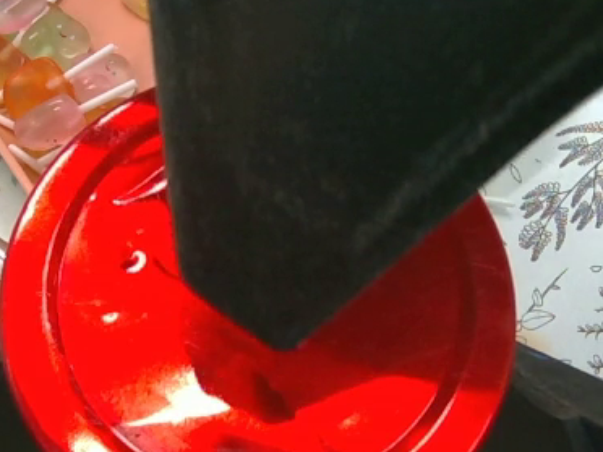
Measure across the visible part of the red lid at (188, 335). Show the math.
Real span ≈ 5.7 cm
Opposite edges: (4, 278), (485, 428)
Span in the image = √((485 - 4)² + (428 - 278)²) = 504 px
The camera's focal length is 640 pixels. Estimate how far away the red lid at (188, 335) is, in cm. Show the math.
Distance = focal length · real span / span in the image = 640 · 5.7 / 504 = 7.2 cm
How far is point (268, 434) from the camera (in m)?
0.069
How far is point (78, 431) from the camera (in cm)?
6.7
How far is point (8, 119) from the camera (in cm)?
21.5
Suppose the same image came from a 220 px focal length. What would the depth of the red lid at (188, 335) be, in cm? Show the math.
Distance = focal length · real span / span in the image = 220 · 5.7 / 504 = 2.5 cm
